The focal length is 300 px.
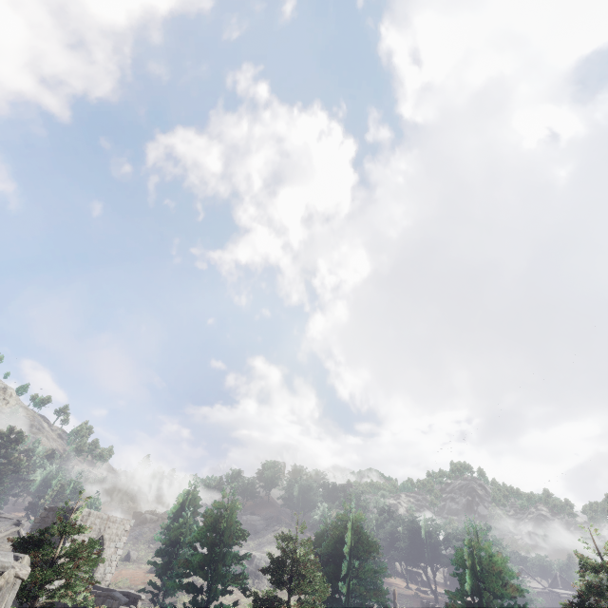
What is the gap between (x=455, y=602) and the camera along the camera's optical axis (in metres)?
20.9

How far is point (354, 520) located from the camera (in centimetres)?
2700

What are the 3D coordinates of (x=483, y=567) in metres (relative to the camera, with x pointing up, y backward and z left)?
(-18.24, -21.03, -12.39)

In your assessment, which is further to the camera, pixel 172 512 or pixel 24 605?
pixel 172 512

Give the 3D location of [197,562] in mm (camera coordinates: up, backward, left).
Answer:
(-18867, -22156, 7789)

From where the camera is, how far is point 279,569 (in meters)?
17.3

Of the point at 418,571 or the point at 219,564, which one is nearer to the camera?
the point at 219,564

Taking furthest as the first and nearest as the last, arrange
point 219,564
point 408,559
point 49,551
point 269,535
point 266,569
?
point 269,535 > point 408,559 > point 219,564 > point 266,569 > point 49,551

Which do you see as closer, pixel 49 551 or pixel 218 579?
pixel 49 551

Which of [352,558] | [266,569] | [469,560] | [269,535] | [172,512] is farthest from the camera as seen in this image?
[269,535]

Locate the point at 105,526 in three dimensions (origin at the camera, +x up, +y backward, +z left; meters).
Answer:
(-19.04, -25.98, 16.93)

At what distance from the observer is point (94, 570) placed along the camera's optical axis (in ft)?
81.1

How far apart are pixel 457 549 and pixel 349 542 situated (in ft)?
26.8

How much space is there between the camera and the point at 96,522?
25.3m

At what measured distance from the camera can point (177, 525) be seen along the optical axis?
97.9 ft

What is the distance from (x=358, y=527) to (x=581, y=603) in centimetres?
1584

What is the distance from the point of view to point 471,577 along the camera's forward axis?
19938 millimetres

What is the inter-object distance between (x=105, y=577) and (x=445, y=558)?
194ft

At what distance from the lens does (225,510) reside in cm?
2488

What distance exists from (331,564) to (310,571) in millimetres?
9571

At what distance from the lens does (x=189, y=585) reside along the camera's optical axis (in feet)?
69.8

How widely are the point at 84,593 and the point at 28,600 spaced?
2.69 meters

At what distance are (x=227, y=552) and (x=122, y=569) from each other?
4250cm
